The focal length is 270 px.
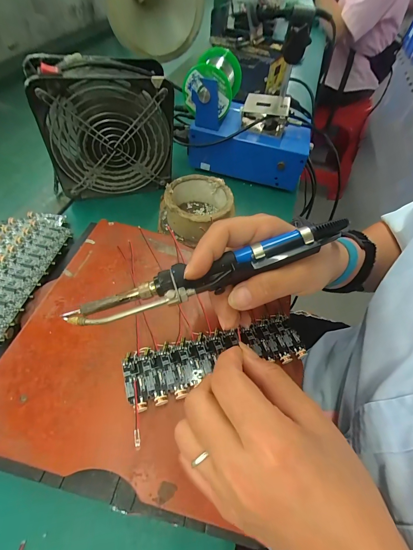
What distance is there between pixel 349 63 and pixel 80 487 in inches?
60.64

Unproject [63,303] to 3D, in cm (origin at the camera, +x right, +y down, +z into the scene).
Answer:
(-13.3, 2.7, 24.9)

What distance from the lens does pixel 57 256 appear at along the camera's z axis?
11.80 inches

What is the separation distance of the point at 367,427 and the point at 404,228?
0.718 ft

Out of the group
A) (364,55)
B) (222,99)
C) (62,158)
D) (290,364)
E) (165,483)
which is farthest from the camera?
(364,55)

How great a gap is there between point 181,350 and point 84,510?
12.9cm

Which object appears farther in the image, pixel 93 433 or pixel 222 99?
pixel 222 99

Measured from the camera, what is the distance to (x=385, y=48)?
107.8cm

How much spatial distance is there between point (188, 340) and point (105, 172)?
0.833 feet

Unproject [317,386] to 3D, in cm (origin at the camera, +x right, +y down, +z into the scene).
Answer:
(13.6, 13.7, 32.8)

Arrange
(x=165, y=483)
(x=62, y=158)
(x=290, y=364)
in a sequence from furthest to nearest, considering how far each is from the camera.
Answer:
(x=62, y=158) → (x=290, y=364) → (x=165, y=483)

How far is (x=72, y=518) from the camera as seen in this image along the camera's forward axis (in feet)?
0.623

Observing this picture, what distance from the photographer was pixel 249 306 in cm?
19.0

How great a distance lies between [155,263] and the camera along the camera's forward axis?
0.933 feet

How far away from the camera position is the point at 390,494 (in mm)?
173

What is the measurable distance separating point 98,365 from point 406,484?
226 millimetres

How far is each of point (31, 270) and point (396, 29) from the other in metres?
1.523

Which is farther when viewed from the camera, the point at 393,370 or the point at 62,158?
the point at 62,158

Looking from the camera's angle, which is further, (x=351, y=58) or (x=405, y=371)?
(x=351, y=58)

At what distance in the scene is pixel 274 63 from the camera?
21.54 inches

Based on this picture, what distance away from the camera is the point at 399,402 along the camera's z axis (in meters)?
0.189

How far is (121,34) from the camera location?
1.649 ft

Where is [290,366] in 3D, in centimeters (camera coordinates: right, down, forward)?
(7.4, 8.1, 23.6)
